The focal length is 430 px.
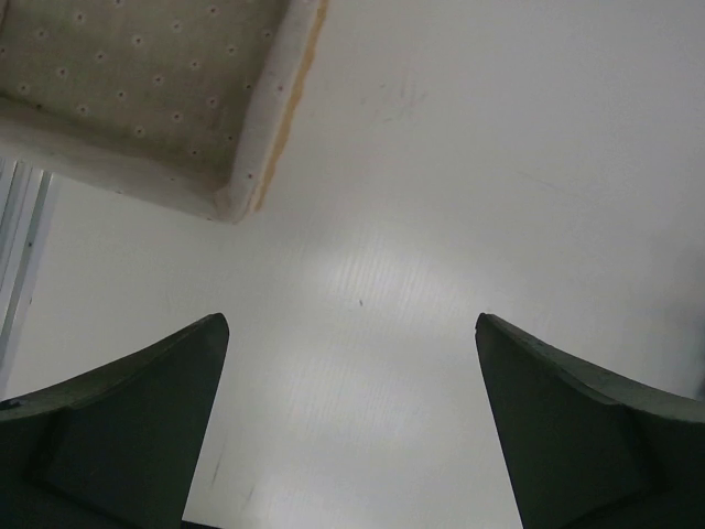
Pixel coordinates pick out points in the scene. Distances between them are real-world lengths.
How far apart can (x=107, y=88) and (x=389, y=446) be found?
42.7cm

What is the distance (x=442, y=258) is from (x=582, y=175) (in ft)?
0.539

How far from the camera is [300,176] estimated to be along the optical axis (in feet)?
1.308

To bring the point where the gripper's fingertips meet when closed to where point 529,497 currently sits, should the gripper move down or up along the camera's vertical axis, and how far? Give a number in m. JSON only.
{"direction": "down", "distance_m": 0.038}

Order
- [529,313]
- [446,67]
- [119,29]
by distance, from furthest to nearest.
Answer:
1. [529,313]
2. [446,67]
3. [119,29]

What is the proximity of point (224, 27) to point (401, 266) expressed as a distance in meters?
0.261

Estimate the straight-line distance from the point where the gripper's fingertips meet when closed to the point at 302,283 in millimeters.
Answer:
270

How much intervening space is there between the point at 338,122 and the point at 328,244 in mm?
112

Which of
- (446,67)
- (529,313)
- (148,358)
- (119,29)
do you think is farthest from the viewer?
(529,313)

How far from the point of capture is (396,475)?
460 millimetres

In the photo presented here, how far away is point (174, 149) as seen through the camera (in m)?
0.371

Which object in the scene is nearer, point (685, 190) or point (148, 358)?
point (148, 358)

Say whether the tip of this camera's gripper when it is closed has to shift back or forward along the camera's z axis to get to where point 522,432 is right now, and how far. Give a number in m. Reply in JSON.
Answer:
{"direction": "back", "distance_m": 0.041}

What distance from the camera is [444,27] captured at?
39.2 cm

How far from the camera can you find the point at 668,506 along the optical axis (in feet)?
0.202

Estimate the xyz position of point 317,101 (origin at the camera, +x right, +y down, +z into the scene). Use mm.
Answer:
(-34, -153, 390)

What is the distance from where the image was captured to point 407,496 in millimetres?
466

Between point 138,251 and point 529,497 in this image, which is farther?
point 138,251

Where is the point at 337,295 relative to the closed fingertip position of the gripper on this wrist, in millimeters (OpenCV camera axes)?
(-15, 7, 271)

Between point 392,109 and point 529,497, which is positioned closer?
point 529,497

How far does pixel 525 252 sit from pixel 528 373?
360mm

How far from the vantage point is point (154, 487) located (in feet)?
0.314

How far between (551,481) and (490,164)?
36.8 centimetres

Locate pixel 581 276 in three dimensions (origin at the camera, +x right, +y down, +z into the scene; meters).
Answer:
(0.236, 0.005, 0.448)

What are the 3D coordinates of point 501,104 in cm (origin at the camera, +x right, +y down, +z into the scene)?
(14.0, -15.9, 40.9)

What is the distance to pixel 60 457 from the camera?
66mm

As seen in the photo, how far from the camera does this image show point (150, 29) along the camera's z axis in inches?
13.93
